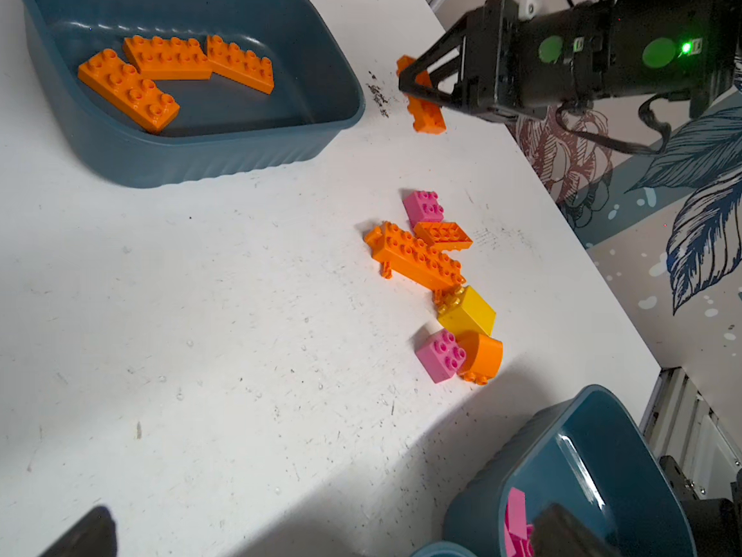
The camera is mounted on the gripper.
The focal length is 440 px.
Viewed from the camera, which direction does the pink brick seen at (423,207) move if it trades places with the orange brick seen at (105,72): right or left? left
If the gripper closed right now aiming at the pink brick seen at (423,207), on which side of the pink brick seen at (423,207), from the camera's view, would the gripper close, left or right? left
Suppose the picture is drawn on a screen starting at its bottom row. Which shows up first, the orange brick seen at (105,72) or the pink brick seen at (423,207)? the pink brick
